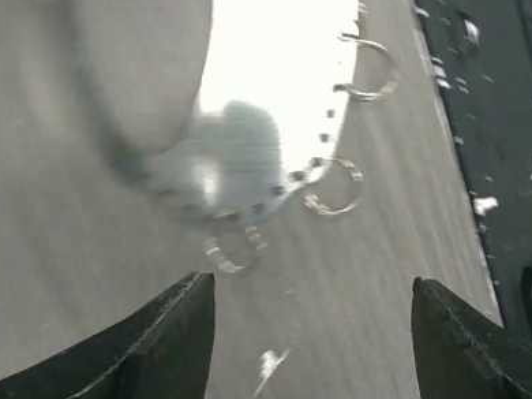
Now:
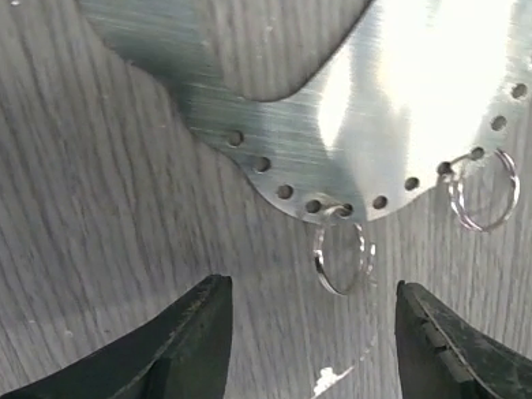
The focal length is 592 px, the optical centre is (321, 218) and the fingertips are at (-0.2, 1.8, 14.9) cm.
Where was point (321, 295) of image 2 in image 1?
[240, 288]
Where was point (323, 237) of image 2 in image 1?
[226, 241]
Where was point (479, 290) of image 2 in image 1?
[372, 272]
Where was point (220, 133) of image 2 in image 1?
[136, 177]
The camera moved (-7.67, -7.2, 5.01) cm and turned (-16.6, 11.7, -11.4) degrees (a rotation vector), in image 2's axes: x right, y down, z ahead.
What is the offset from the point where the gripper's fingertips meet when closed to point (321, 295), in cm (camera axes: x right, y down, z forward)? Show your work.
Same point in image 1: (240, 288)
Lens distortion: small
With the camera's turn undone = (240, 288) rotated by (16.6, -11.7, 11.4) degrees = (114, 83)
Shift in y = 83 - 295 = -212 px
Pixels from centre = 83 - 218 = -135 px
Depth = (focal length * move down - pixels from centre * move ahead) / shift = (592 * (-7.2) - (-135) * 5.01) / (-212) = (-4262.4 - (-676.35)) / (-212) = -3586.05 / (-212) = 16.9 cm
Right of the camera = (x - centre x) * depth / focal length = (321 - 321) * 16.9 / 592 = 0.0 cm
Down from the camera = (y - centre y) * depth / focal length = (295 - 218) * 16.9 / 592 = 2.2 cm
Offset = (right, down, depth) - fingertips = (0.0, 2.2, 16.9) - (-0.2, 1.8, 14.9) = (0.2, 0.4, 2.0) cm
Is that point where the fingertips would close? maybe
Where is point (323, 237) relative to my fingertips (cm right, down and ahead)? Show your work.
Same point in image 1: (226, 241)
Lens distortion: small
With the camera's turn undone = (226, 241) rotated by (16.6, -11.7, 11.4) degrees = (105, 29)
Shift in x = 105 - 323 = -218 px
Pixels from centre = 105 - 321 = -216 px
Depth = (focal length * move right - pixels from centre * move ahead) / shift = (592 * (-7.67) - (-216) * 5.01) / (-218) = (-4540.64 - (-1082.16)) / (-218) = -3458.48 / (-218) = 15.9 cm
Right of the camera = (x - centre x) * depth / focal length = (323 - 321) * 15.9 / 592 = 0.1 cm
Down from the camera = (y - centre y) * depth / focal length = (237 - 218) * 15.9 / 592 = 0.5 cm
Offset = (right, down, depth) - fingertips = (0.1, 0.5, 15.9) - (-0.2, 1.8, 14.9) = (0.3, -1.3, 1.0) cm
Is that point where the fingertips would close? no
